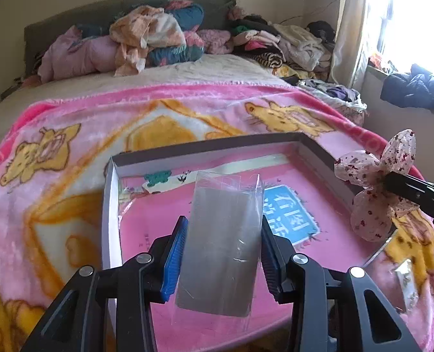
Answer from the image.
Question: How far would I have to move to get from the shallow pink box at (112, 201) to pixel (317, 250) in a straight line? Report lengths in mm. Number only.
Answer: 231

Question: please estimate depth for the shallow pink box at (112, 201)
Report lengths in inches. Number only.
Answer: 7.6

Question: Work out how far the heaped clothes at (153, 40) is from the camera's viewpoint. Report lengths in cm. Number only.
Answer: 80.5

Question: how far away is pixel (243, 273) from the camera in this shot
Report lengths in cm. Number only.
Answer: 9.2

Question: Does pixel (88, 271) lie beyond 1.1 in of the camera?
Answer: yes

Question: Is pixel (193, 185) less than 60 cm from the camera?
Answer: yes

